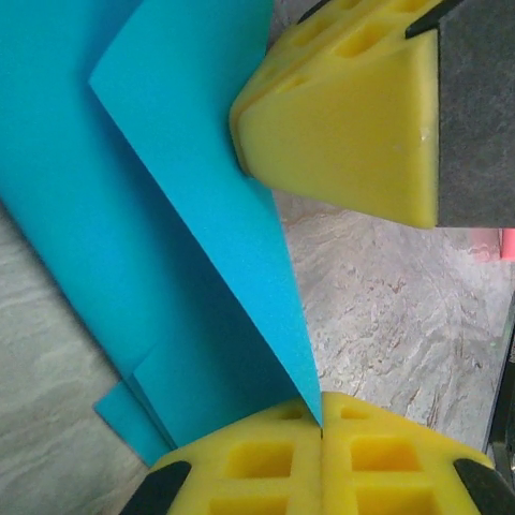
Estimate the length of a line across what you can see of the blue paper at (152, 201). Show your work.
True size ≈ 3.6 cm
Opposite edges: (42, 257), (226, 165)
Apparent size = √((226 - 42)² + (257 - 165)²) = 206 px
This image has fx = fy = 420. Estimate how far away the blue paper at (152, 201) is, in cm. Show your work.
Distance = focal length · true size / apparent size = 420 · 3.6 / 206 = 7.3 cm
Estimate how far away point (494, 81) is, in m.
0.069
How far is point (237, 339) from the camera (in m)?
0.081
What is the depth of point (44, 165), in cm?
5.9
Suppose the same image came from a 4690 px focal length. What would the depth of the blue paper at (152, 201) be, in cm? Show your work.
Distance = focal length · true size / apparent size = 4690 · 3.6 / 206 = 82.0 cm
